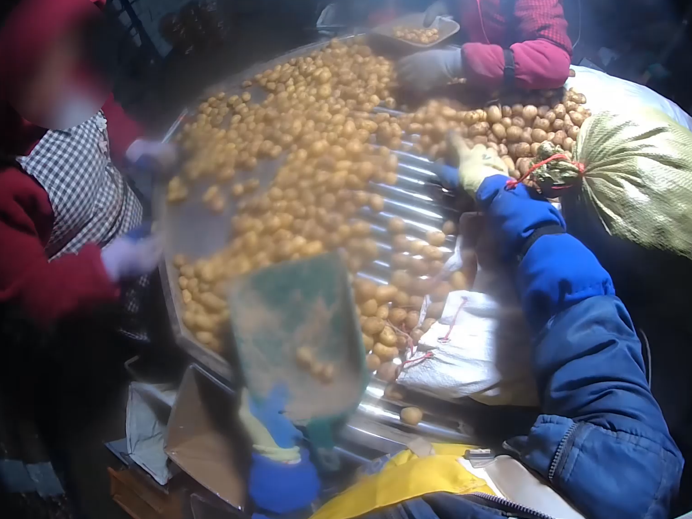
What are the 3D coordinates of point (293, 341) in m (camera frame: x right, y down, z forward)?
(-0.085, 0.130, 0.428)

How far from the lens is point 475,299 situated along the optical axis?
38.9 centimetres

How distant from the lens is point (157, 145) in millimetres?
586

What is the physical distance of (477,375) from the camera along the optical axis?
340 millimetres

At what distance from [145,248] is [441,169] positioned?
597mm

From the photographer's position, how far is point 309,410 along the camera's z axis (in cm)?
36.5

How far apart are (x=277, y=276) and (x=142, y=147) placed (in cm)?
54.6

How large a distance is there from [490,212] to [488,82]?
32.6cm

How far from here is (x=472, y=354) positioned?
355mm

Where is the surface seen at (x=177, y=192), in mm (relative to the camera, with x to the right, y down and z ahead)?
(-435, -167, 611)

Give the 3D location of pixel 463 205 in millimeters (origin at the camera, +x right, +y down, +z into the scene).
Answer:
(214, -99, 473)

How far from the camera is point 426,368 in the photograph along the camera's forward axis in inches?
14.86

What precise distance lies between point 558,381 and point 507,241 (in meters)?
0.208

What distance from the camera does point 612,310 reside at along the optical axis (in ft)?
0.540

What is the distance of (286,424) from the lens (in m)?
0.344

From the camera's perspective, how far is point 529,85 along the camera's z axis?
38.3 centimetres

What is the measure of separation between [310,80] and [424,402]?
811mm

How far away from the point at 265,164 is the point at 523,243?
1.864ft
